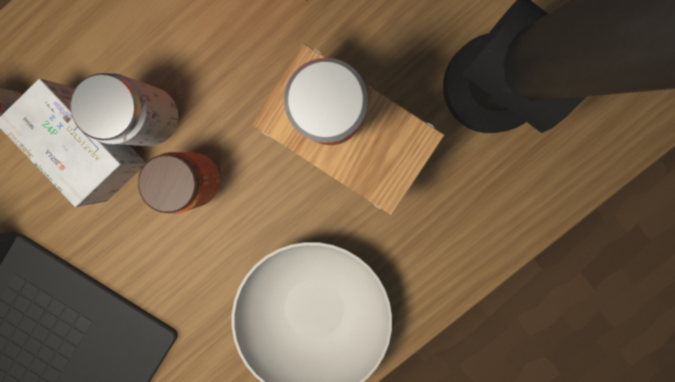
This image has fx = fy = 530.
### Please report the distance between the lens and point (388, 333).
60.5 centimetres.

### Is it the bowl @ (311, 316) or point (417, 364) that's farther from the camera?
Point (417, 364).

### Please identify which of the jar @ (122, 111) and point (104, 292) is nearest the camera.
The jar @ (122, 111).

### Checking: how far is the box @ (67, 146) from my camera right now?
57.9 centimetres.

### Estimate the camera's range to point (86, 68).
65.0 centimetres.

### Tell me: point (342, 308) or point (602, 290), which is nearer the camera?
Point (342, 308).

